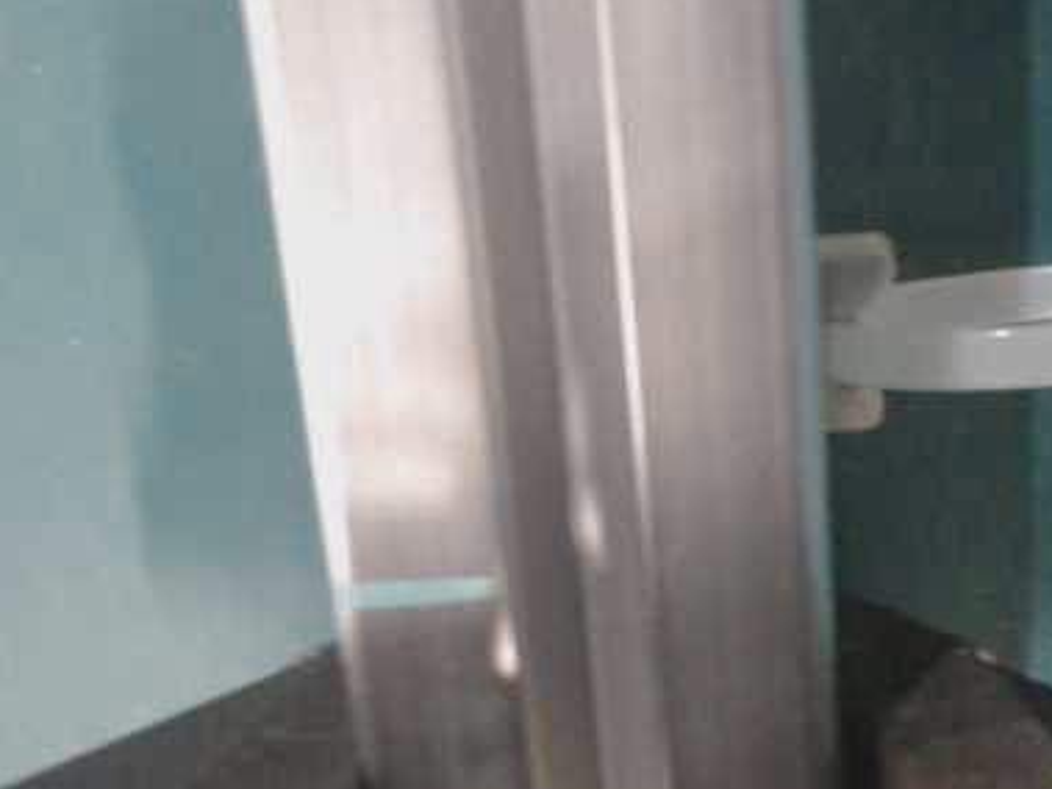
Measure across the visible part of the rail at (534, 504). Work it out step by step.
Physical span ≈ 3.1 cm
Edge pixels: (320, 517), (822, 488)
Span in pixels = sqrt((822 - 320)^2 + (517 - 488)^2) = 503 px
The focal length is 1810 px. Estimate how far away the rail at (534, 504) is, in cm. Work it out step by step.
Depth = focal length * physical span / span in pixels = 1810 * 3.1 / 503 = 11.2 cm
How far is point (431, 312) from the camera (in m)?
0.108
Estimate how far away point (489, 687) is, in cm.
11.5
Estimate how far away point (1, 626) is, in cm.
17.2
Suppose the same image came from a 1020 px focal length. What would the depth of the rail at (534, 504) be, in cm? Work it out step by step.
Depth = focal length * physical span / span in pixels = 1020 * 3.1 / 503 = 6.3 cm
